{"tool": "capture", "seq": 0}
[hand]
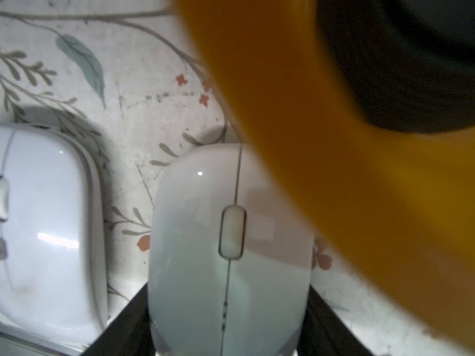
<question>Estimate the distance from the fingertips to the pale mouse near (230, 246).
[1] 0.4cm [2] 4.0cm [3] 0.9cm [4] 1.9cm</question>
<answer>2</answer>
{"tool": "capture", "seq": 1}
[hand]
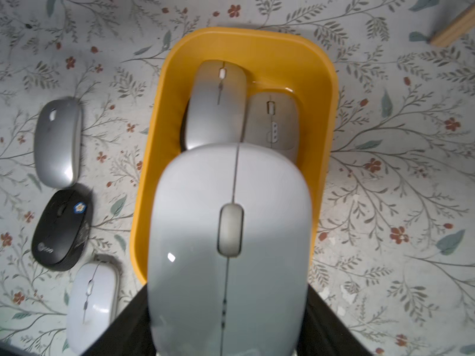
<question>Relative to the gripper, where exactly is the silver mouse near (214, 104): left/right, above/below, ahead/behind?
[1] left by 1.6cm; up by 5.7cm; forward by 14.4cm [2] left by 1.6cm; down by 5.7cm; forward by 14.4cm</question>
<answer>1</answer>
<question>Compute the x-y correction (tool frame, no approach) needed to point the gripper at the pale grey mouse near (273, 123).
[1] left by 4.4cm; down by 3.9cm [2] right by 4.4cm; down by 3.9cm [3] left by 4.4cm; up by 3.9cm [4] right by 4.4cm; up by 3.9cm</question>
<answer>4</answer>
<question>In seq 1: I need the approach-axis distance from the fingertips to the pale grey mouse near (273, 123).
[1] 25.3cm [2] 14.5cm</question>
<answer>2</answer>
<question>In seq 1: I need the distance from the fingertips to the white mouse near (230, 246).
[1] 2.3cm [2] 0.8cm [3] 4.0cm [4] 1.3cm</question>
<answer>3</answer>
